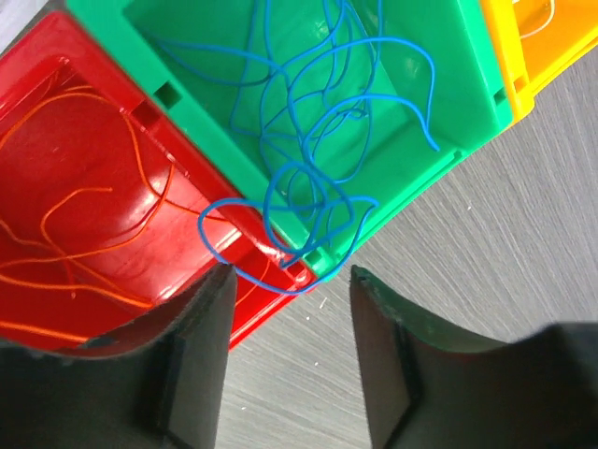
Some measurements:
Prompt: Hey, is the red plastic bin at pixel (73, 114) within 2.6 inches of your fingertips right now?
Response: no

